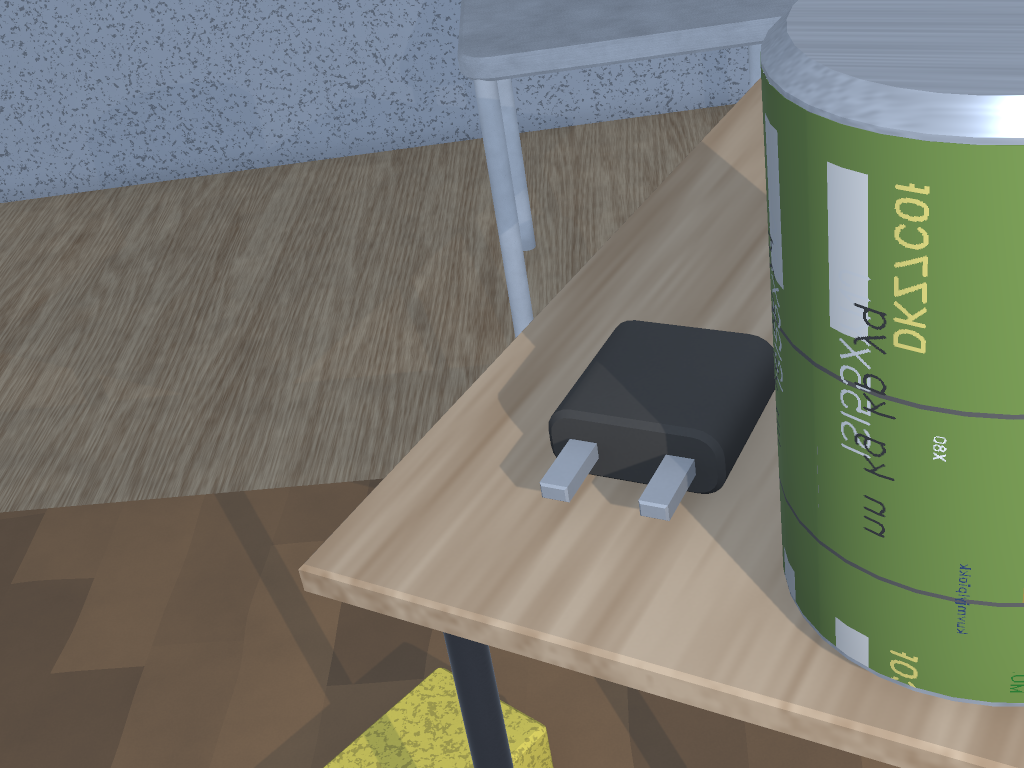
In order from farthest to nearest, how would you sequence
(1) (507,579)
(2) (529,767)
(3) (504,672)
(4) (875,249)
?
(3) (504,672) > (2) (529,767) > (1) (507,579) > (4) (875,249)

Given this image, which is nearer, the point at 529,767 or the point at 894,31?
the point at 894,31

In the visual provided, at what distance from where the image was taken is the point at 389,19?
2.494 m

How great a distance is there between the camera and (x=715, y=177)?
1.378 feet

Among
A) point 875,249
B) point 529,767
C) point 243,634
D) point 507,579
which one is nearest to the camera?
point 875,249

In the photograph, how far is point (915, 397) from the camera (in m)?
0.204

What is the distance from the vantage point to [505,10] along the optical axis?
178.1cm

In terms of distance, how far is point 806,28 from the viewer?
0.680 feet

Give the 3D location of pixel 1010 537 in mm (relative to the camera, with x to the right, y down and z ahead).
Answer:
(75, 23, 211)

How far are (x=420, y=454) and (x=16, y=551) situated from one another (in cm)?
45.9

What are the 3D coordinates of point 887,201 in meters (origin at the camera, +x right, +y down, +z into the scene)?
(0.051, -0.025, 0.190)

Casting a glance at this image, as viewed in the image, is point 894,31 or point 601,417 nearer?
point 894,31

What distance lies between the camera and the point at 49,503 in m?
1.814

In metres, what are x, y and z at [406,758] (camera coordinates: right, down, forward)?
(-0.039, 0.138, 0.514)

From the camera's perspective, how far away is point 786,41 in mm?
205

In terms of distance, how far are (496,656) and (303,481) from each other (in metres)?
1.205

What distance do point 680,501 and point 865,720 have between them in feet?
0.205

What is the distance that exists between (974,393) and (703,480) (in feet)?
0.319

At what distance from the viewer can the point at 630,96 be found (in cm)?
257.7

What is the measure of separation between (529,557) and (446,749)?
0.252 m

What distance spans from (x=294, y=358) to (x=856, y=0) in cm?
186.0

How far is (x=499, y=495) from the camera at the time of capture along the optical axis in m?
0.304

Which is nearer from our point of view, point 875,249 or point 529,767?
point 875,249
